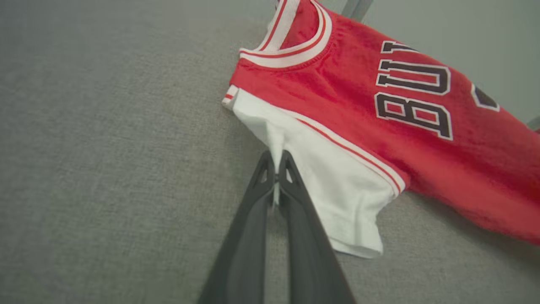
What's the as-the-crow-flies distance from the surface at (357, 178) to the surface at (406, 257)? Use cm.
Around 6.7 centimeters, point to point.
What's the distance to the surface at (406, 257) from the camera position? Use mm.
The camera is 143 millimeters from the surface at (406, 257).
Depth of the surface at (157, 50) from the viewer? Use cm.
Maybe 19.5 centimeters.
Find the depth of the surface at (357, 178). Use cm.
About 14.3 centimeters.
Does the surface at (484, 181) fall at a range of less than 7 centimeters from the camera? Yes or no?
No
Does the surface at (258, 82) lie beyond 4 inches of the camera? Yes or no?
Yes
